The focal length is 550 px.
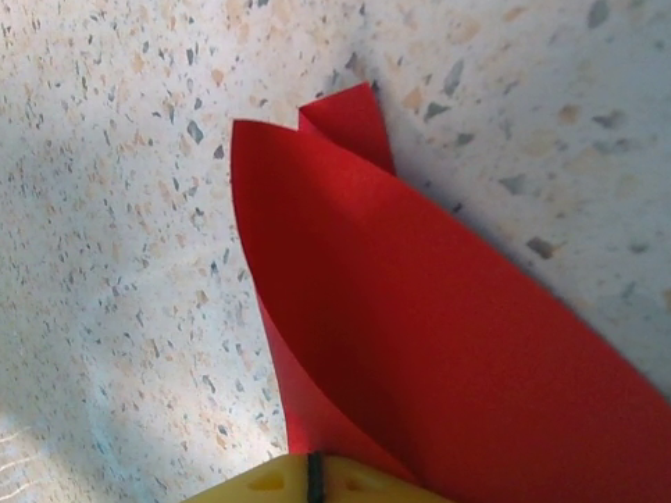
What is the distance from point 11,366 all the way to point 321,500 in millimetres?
211

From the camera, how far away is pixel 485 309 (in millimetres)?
63

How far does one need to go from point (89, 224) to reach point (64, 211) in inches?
0.63

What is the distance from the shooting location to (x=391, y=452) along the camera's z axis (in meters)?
0.07

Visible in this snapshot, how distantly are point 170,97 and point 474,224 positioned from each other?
0.214 ft

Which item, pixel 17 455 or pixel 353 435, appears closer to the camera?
pixel 353 435

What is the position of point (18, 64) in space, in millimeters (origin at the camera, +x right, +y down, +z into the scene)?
(-88, -52, 148)

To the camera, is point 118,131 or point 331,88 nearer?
point 331,88

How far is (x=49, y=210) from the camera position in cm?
15.7

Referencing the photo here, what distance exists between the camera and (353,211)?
71 mm

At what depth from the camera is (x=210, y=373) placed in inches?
4.44

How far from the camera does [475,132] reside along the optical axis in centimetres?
6.2

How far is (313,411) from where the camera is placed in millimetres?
85

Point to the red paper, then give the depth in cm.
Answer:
(448, 363), 6.7 cm

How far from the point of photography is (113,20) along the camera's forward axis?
0.11 metres

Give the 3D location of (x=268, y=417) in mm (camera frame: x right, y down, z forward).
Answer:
(-13, 32, 101)

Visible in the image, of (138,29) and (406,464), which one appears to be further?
(138,29)

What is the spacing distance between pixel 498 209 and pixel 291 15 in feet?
0.13
